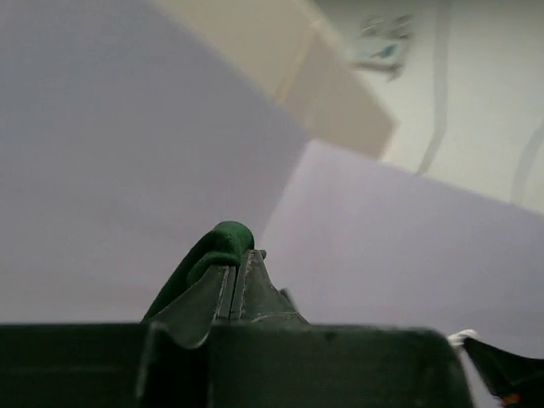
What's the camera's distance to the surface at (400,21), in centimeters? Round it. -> 248 cm, roughly.
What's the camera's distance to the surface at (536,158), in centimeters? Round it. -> 185 cm, roughly.
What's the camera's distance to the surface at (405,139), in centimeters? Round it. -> 222 cm, roughly.
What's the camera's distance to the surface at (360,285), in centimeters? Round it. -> 103 cm, roughly.
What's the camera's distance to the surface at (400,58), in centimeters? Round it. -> 240 cm, roughly.
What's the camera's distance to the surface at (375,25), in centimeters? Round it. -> 257 cm, roughly.
